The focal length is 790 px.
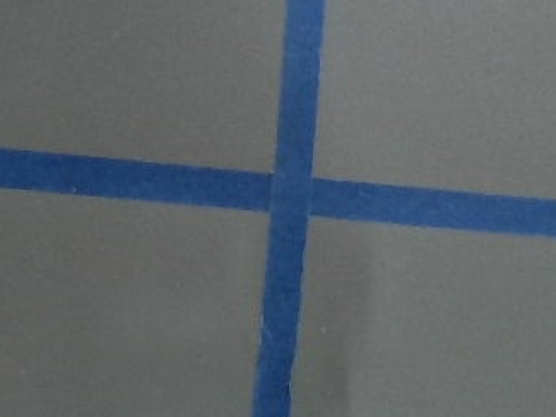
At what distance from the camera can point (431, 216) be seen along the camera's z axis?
20.5 centimetres

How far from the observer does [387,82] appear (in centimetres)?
20.3

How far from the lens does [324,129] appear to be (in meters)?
0.201

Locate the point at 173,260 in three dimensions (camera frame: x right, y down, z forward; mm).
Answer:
(-26, 13, 196)

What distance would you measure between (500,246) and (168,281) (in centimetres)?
8.5

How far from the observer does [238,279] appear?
19.8 cm

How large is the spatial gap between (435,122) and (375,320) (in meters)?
0.053

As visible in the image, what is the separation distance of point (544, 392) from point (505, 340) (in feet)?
0.056

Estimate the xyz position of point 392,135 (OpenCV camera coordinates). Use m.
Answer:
(0.029, -0.019, 0.203)

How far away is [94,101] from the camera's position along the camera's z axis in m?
0.192

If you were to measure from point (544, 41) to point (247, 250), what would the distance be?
0.094m

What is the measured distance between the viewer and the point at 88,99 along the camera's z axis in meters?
0.192

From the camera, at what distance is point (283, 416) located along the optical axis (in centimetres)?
20.0

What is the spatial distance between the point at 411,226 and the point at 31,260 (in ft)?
0.314

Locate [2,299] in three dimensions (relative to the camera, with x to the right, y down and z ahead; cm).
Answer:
(-6.8, 2.3, 19.0)

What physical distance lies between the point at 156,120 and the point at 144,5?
0.029 meters

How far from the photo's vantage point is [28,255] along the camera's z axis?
190 mm

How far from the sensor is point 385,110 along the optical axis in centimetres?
20.3
